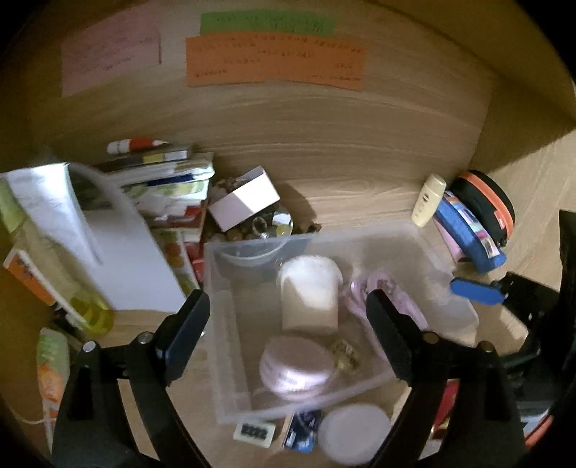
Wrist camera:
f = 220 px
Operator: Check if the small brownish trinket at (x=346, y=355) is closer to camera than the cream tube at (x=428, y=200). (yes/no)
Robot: yes
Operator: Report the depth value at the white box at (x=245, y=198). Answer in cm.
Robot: 22.2
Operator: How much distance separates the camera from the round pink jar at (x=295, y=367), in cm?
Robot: 14.3
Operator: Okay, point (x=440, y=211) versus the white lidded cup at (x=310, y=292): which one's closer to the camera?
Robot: white lidded cup at (x=310, y=292)
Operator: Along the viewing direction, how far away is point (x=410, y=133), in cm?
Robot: 28.3
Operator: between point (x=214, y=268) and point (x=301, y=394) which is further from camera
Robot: point (x=214, y=268)
